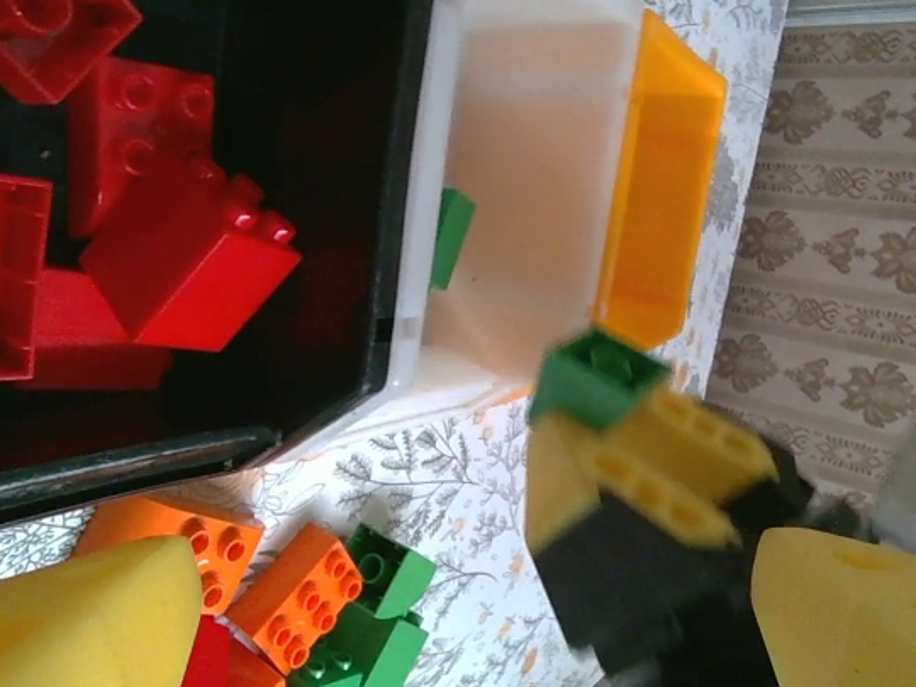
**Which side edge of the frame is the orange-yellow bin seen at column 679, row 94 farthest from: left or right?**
left

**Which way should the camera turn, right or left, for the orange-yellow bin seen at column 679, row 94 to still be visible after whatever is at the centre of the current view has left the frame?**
right

